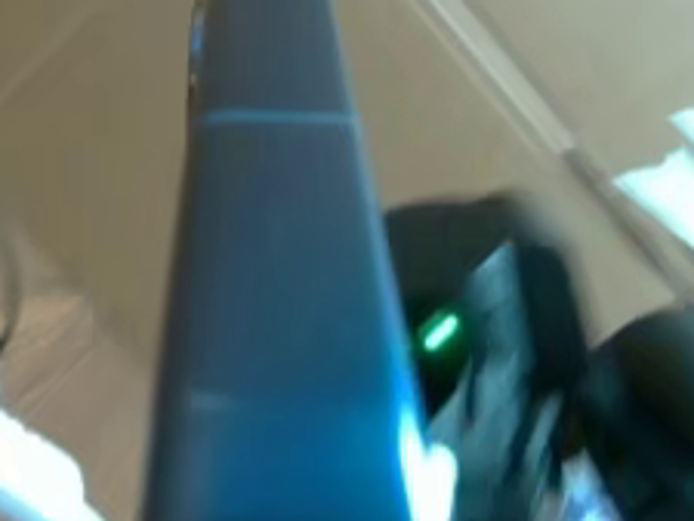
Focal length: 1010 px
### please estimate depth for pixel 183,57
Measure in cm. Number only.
92.1

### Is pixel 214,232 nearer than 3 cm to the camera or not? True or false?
false

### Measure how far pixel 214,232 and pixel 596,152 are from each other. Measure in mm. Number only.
891

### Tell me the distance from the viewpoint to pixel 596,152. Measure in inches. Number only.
36.5

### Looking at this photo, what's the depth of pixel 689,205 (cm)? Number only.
93.7

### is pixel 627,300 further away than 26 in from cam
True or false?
true

